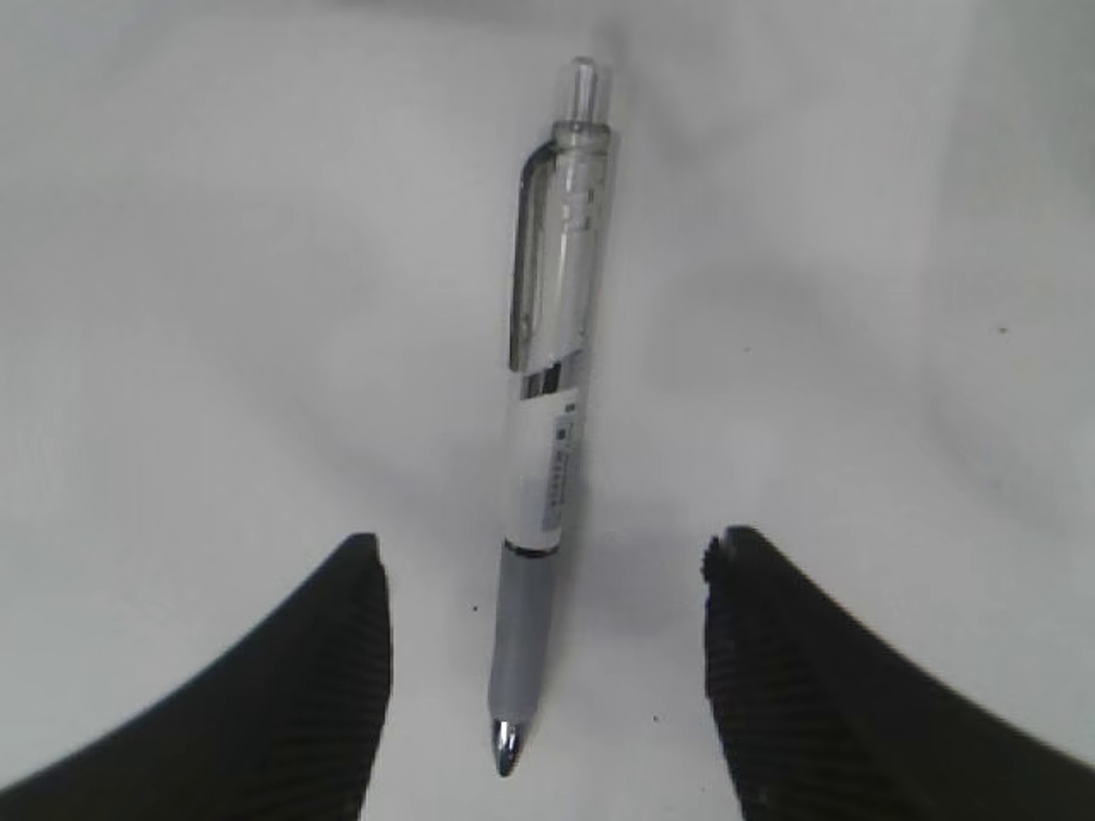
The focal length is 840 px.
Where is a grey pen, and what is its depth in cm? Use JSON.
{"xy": [560, 209], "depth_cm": 16.0}
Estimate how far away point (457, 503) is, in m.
0.180
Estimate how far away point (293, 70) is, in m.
0.163
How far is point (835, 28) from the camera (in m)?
0.151
